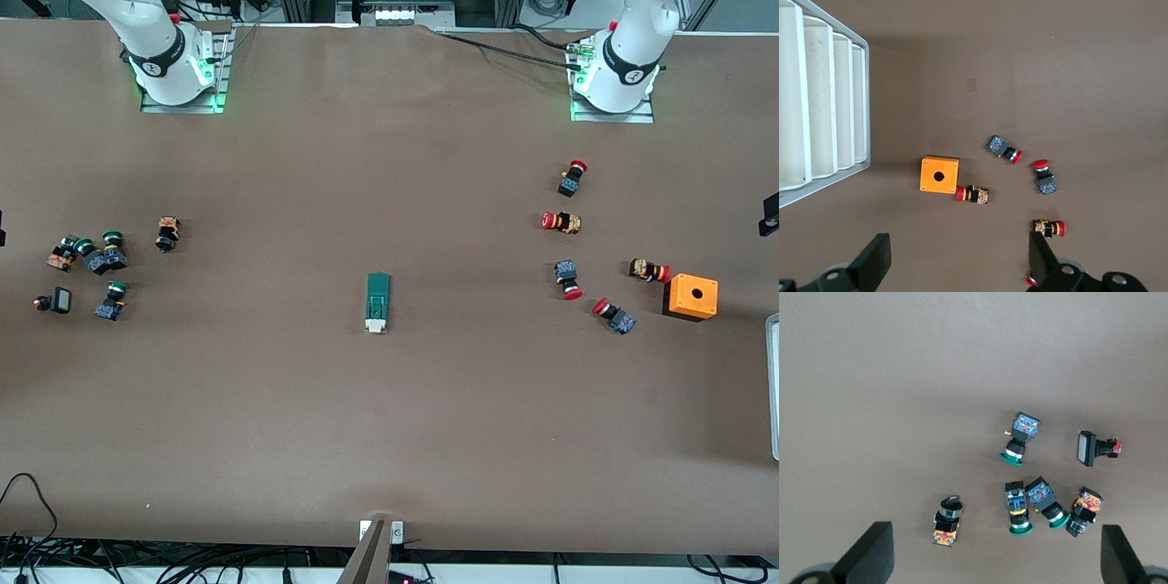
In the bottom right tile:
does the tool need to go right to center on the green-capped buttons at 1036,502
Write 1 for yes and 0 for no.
1
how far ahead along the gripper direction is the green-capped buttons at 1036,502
The green-capped buttons at 1036,502: 373 millimetres.
